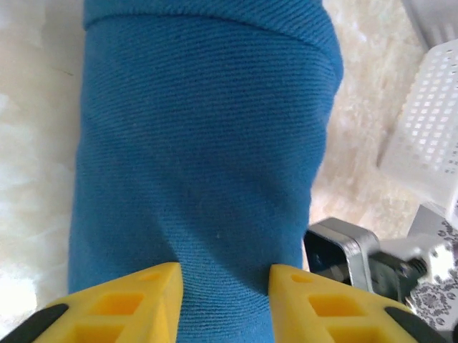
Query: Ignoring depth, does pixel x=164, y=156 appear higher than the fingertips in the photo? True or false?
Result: true
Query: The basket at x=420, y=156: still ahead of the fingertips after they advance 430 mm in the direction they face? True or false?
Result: false
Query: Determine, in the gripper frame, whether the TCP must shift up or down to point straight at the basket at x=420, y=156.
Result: down
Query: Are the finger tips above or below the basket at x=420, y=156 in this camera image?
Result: below
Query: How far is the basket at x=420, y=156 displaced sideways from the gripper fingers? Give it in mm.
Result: 246 mm to the right
